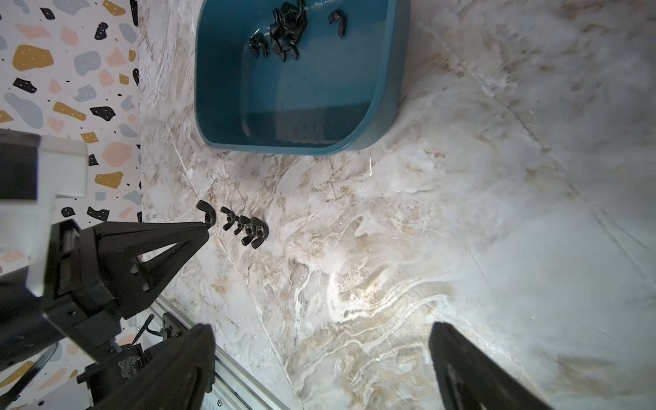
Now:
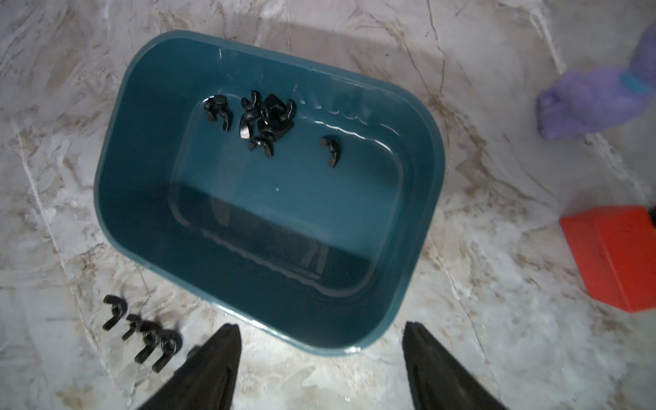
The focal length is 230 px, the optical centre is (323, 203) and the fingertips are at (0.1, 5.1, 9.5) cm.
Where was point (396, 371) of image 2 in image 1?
[437, 197]
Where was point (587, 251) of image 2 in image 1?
out of view
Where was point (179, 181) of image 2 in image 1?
[245, 112]
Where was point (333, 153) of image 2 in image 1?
[340, 22]
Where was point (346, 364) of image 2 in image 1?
[388, 205]
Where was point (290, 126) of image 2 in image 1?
[305, 21]
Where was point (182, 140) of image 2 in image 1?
[242, 79]
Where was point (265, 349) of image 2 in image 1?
[321, 215]
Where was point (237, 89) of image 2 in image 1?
[266, 18]
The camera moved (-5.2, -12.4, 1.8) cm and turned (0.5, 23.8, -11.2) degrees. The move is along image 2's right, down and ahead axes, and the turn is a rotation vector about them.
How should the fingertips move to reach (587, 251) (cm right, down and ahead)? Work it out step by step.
In image 1: out of view, so can't triangulate
Estimated depth ~ 15.6 cm
Right of the camera ~ 18.0 cm
Down from the camera ~ 3.1 cm
From the fingertips = (right, down, depth) - fingertips = (18.0, 3.1, 15.6) - (0.1, 5.1, 9.5) = (17.9, -2.0, 6.1) cm
If I closed now, would that point be between the fingertips? no
